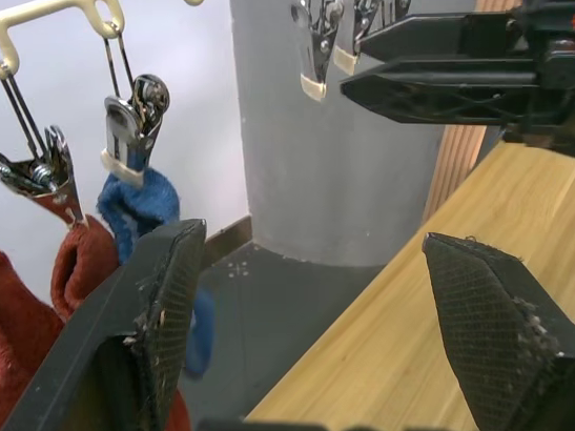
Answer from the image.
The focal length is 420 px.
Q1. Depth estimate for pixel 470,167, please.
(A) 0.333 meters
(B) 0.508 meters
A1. B

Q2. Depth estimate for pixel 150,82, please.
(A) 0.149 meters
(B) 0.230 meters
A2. B

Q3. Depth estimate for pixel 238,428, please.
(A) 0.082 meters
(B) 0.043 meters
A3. B

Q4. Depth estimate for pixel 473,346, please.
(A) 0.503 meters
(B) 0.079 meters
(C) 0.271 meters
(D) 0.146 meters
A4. B

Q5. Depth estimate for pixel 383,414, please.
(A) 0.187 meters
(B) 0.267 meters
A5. B

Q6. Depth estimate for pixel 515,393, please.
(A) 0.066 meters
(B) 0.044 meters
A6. A

